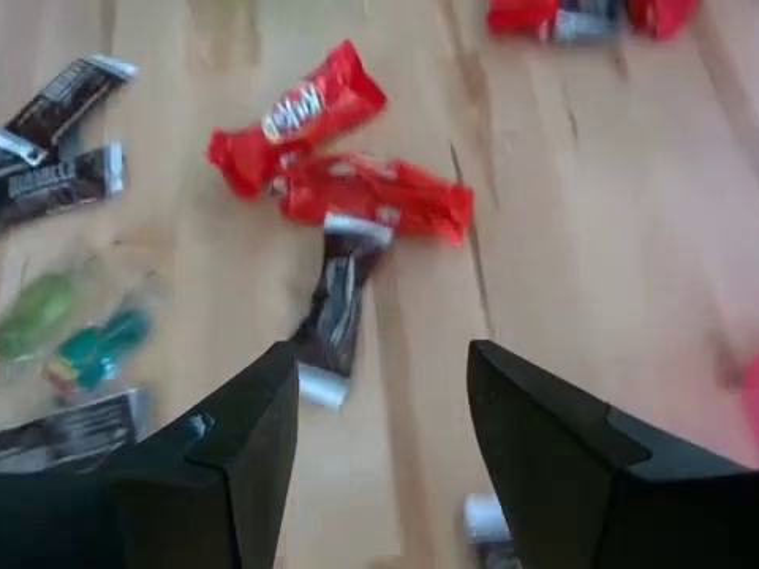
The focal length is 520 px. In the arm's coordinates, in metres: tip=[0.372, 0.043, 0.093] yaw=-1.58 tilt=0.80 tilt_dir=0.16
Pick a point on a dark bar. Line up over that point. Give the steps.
Dark bar: at (336, 310)
Spot straight below the gripper: (416, 431)
Offset right in the image: about -0.028 m
Offset up in the image: about 0.045 m
Image right, in the arm's axes = (cos(yaw), sin(yaw)) = (cos(-1.58), sin(-1.58)) = (-0.009, -1.000)
Image up, in the arm's axes = (-sin(yaw), cos(yaw)) = (1.000, -0.009)
Move = offset right * image right + offset up * image up = -0.028 * (-0.009, -1.000) + 0.045 * (1.000, -0.009) = (0.045, 0.028) m
Target = tip + move = (0.372, 0.043) + (0.045, 0.028) = (0.417, 0.071) m
Length of the move = sqrt(0.045^2 + 0.028^2) = 0.053 m
Lined up before moving (within 0.02 m)? 0.053 >= 0.02, so no
